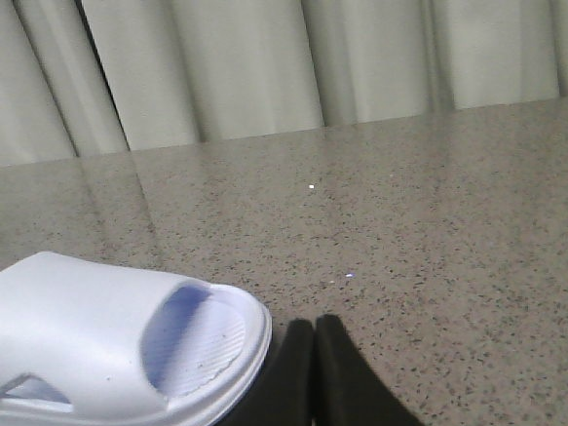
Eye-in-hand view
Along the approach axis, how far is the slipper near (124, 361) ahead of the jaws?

6.0 centimetres more.

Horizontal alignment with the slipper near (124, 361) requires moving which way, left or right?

That's left.

